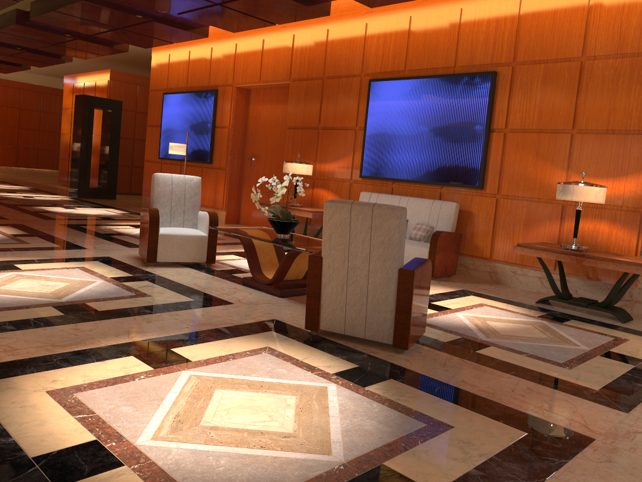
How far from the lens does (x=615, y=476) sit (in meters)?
2.27

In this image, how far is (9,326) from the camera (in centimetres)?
343

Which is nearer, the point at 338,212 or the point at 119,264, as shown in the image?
the point at 338,212

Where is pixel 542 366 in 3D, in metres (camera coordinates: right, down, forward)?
(1.46, 0.97, 3.65)

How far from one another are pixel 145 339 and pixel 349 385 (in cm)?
131

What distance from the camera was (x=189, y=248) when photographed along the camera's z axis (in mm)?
5921

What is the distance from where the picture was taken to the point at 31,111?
76.0 ft

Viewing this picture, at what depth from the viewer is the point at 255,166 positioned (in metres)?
10.6

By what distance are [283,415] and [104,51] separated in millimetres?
11112

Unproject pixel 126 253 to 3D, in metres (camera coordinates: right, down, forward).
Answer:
(-2.25, 0.40, 6.45)

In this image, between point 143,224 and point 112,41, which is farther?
point 112,41

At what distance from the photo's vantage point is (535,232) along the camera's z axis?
649cm

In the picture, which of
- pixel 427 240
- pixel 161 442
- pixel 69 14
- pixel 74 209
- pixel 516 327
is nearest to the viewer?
pixel 161 442

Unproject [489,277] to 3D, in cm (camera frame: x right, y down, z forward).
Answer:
(211, 73, 693)

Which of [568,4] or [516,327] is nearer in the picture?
[516,327]

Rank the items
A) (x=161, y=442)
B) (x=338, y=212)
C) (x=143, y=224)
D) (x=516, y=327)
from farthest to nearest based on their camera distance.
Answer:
(x=143, y=224) > (x=516, y=327) > (x=338, y=212) > (x=161, y=442)

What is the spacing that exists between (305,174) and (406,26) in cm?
253

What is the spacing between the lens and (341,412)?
2.64m

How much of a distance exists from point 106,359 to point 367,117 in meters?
5.93

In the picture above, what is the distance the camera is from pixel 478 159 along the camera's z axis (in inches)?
274

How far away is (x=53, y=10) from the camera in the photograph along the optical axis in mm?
8786

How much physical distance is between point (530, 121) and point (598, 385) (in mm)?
3896

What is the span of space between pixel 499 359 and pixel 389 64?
5311 millimetres
